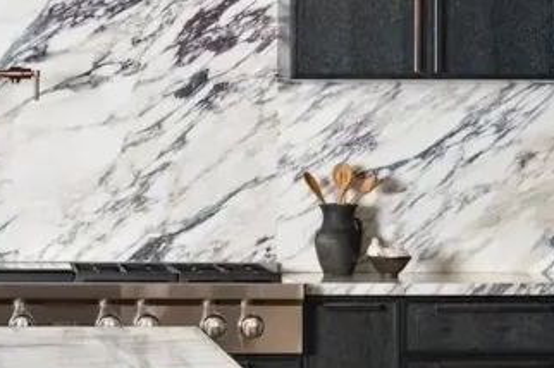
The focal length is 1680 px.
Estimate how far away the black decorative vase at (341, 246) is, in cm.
490.2
